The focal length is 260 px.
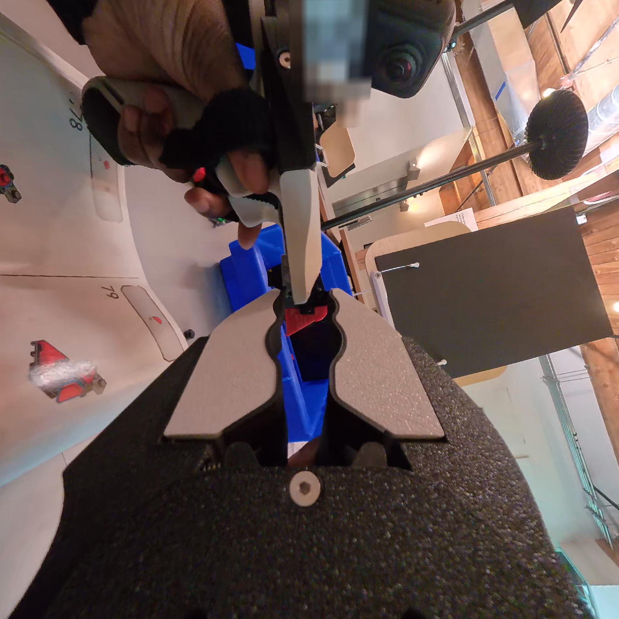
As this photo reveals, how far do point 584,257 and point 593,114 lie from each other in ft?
7.842

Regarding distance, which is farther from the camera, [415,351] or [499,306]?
[499,306]

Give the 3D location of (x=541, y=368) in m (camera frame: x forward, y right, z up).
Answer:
(3.918, 3.499, -0.892)

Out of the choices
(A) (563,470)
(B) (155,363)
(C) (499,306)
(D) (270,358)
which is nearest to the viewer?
(D) (270,358)

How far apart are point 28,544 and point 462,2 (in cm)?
502.7

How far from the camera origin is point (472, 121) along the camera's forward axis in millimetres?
3875

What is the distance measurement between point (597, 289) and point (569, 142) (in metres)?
1.213

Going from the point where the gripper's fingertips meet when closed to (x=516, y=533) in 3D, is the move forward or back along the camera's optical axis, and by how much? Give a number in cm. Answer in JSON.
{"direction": "back", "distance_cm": 9.7}

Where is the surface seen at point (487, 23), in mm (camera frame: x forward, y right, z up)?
(2698, 1847, 2973)

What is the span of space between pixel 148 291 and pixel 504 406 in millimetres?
5327

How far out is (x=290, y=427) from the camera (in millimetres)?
250

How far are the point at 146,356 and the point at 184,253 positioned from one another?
0.113m

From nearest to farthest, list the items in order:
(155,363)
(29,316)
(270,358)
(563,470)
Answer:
(270,358) < (29,316) < (155,363) < (563,470)

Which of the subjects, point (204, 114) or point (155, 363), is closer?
point (204, 114)

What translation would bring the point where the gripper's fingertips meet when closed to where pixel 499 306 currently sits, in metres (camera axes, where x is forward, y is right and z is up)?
(0.393, 0.394, -0.003)

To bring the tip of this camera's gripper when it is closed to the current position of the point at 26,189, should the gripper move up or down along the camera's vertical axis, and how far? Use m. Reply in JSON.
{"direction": "up", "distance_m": 0.046}

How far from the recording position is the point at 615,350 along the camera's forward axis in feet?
10.148

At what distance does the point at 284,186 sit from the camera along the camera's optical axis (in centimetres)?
10.3

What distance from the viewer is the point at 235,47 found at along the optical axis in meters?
0.118

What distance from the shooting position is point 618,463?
3.443m

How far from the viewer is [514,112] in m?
2.656

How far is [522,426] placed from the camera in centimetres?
404.8

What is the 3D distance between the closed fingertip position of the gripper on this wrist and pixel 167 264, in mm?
126

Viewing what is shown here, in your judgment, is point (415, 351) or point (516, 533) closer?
point (516, 533)

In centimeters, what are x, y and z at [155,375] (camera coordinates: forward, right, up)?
(14.2, -8.4, -3.6)

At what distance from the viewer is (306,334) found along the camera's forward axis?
0.391m

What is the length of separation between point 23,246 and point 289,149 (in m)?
0.125
